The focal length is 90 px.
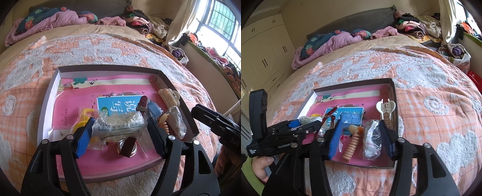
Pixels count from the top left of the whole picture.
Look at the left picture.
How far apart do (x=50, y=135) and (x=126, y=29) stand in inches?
46.62

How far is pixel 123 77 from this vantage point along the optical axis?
24.9cm

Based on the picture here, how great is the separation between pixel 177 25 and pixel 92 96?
1836 mm

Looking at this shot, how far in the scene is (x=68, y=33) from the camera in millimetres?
527

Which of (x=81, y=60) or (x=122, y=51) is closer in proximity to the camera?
(x=81, y=60)

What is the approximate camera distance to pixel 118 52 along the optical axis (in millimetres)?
370

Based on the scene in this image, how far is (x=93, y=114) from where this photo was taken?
0.154 m

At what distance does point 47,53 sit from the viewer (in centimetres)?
27.6

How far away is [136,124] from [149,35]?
1634 mm

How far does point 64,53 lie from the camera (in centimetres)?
28.6

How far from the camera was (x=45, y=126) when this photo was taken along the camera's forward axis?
10.6cm

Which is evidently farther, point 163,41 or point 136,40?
point 163,41

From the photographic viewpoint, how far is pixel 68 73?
0.650 feet

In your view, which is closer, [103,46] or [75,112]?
[75,112]

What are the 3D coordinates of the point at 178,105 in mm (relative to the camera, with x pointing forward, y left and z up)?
(197, -143, -22)

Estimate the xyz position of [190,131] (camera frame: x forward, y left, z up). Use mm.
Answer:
(163, -169, -86)

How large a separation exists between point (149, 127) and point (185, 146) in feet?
0.163
